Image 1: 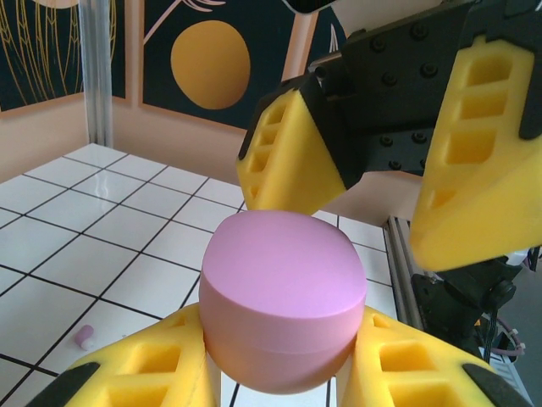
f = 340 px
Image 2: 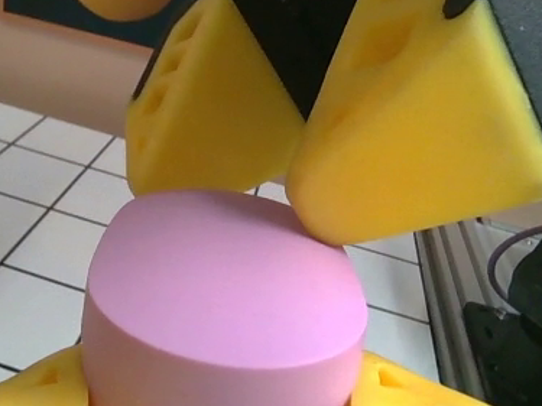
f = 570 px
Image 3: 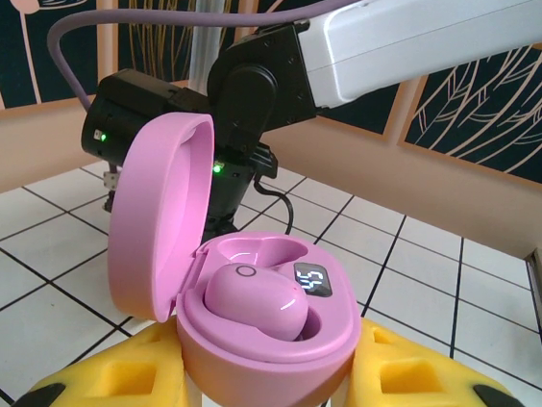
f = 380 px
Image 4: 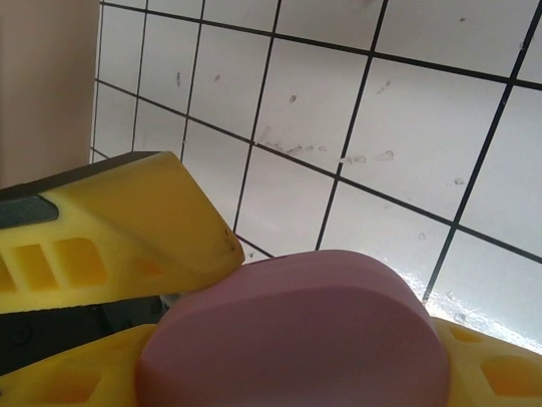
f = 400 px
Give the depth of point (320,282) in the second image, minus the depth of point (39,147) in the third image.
-0.478 m
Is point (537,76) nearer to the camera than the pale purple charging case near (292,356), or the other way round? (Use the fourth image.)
The pale purple charging case near (292,356)
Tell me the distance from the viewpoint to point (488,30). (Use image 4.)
0.246 m
